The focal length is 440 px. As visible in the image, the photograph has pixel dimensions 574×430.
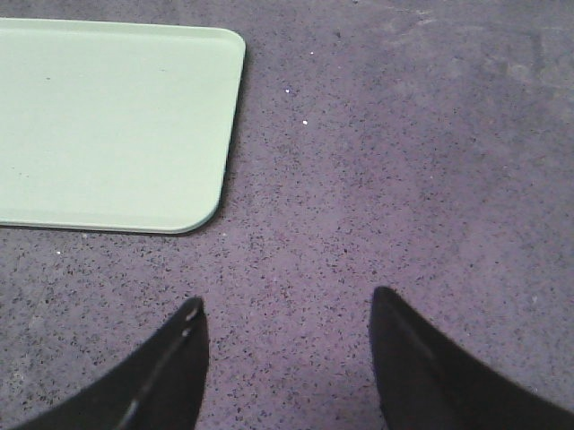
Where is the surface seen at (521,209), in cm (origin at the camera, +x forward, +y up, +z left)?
(36.6, -0.4, -19.5)

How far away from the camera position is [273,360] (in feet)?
0.94

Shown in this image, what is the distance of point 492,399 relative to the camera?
66mm

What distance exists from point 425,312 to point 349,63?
28.5 centimetres

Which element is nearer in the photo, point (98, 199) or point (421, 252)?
point (421, 252)

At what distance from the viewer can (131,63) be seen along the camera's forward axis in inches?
18.37

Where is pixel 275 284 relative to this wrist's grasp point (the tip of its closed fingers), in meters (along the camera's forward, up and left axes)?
(0.204, -0.026, 0.009)

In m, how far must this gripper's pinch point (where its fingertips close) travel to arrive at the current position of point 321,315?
0.20

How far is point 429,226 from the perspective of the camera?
0.35m

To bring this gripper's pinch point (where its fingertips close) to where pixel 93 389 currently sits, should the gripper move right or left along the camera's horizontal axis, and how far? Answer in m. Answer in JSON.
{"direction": "left", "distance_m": 0.035}

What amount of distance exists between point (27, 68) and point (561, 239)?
1.699 ft

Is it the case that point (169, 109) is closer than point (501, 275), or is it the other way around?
point (501, 275)

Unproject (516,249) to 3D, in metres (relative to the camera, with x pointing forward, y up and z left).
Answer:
(0.342, -0.035, -0.178)

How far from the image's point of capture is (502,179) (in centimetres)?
38.5

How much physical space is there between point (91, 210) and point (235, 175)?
0.12 m

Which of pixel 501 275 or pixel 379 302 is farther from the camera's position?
pixel 501 275

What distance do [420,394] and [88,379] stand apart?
259 millimetres

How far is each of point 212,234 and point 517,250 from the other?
9.27 inches

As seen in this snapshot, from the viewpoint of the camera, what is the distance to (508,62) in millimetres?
485

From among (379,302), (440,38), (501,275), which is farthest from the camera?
(440,38)

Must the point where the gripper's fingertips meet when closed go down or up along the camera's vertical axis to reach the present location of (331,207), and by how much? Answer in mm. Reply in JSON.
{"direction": "up", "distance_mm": 30}

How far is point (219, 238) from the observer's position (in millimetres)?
342

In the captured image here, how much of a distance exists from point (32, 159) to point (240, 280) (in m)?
0.22

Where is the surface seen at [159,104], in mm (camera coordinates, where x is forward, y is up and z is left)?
(430, 97, 122)

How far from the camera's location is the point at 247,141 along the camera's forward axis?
0.41m

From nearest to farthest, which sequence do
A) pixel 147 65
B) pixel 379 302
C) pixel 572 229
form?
1. pixel 379 302
2. pixel 572 229
3. pixel 147 65

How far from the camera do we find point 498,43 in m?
0.51
